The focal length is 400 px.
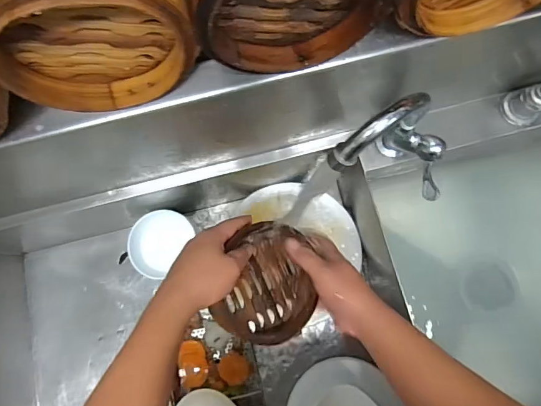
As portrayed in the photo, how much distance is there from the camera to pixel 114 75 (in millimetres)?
339

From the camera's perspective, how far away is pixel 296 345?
2.349ft

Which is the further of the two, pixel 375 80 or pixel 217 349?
pixel 217 349

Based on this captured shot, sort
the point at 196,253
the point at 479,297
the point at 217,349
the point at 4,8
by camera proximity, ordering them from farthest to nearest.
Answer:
the point at 217,349 > the point at 479,297 > the point at 196,253 > the point at 4,8

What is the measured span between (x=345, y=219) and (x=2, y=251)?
0.590 m

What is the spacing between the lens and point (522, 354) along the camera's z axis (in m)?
0.707

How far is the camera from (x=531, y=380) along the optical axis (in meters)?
0.696

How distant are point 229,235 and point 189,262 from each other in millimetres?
69

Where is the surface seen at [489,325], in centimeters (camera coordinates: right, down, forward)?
(37.4, 20.6, 70.5)

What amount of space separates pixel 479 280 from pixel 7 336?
2.594ft

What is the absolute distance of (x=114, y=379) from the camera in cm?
35.5

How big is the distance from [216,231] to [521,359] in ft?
1.908

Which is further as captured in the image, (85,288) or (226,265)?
(85,288)

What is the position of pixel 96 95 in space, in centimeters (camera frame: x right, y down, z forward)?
(-14.9, -9.3, 33.4)

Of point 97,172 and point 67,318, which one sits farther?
point 97,172

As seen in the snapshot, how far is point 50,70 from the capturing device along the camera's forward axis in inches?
12.19

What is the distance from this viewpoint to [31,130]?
0.347 meters

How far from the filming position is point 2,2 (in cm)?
21.4

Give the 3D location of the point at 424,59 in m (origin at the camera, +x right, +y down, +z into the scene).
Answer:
(0.250, -0.236, 0.629)

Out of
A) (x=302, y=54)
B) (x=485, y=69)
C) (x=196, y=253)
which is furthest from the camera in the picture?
(x=485, y=69)

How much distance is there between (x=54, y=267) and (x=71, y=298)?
0.215ft

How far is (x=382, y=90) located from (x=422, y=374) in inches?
12.75

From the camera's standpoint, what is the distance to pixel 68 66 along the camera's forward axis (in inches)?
12.37
